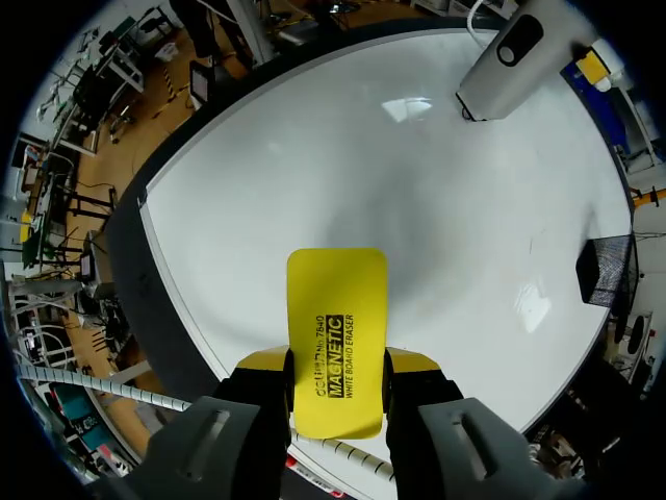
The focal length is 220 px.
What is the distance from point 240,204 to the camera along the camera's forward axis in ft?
0.594

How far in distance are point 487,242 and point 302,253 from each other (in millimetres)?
169

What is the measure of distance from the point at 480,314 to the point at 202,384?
29.7 centimetres

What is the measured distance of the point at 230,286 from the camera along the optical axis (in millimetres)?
179

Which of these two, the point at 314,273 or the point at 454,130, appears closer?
the point at 314,273

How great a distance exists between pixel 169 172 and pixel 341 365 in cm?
26.8

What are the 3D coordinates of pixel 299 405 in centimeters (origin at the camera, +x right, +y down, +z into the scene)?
(-1.9, 7.5, 8.9)

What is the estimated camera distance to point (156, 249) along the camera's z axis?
185 mm

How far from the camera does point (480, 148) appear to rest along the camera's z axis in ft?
0.560

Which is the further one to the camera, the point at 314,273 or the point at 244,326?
the point at 244,326

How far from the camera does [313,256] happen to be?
0.097m

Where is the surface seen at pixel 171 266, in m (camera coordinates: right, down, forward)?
(-0.178, 0.012, 0.184)

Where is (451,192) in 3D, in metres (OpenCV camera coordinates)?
(0.100, -0.056, 0.172)

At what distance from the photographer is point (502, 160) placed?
6.66 inches

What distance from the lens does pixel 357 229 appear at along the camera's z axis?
0.175 m

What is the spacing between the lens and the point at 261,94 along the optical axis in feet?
0.607

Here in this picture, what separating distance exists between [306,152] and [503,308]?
9.36 inches

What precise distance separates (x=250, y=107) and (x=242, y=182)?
9.3cm

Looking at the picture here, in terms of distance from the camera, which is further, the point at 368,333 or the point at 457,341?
the point at 457,341

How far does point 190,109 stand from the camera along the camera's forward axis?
0.867 m

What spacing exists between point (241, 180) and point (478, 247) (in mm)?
224
